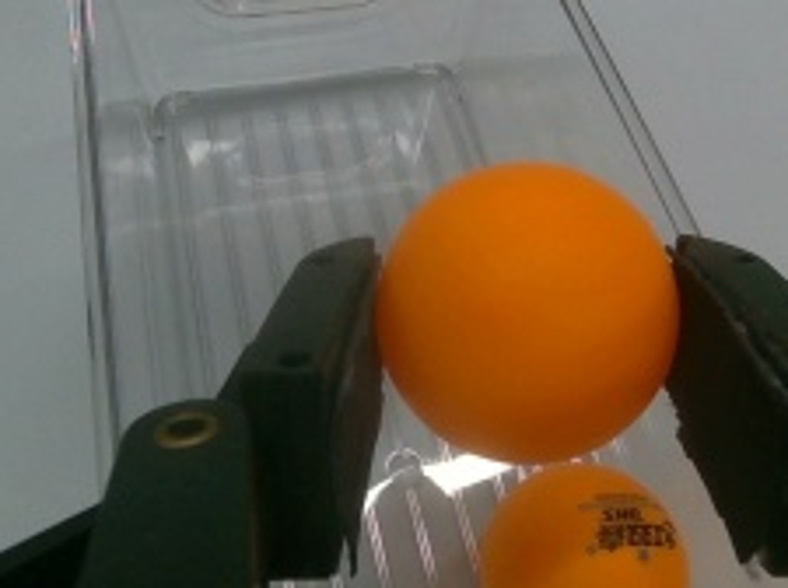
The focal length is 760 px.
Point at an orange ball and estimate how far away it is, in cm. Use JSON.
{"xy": [527, 302], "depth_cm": 8.3}
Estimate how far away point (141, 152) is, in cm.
21.1
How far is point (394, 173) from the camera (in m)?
0.22
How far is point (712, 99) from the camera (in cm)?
24.9
